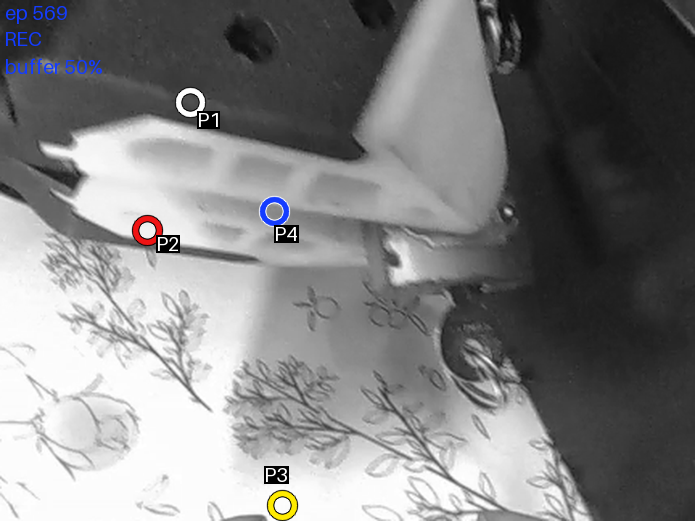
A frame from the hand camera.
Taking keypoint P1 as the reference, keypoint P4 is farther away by 0.033 m.
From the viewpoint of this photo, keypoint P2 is 0.105 m away.
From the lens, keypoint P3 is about 0.122 m away.
